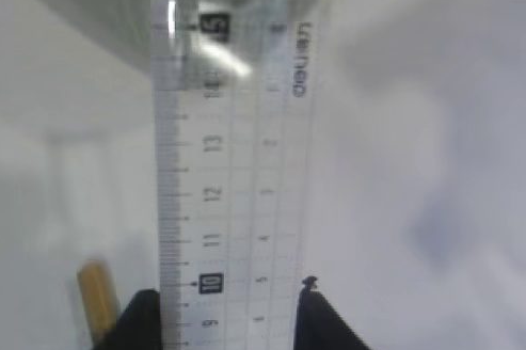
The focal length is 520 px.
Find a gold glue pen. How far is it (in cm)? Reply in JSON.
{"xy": [97, 297], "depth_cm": 26.3}
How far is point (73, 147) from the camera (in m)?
0.298
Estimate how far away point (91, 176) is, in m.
0.293
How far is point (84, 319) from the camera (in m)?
0.270
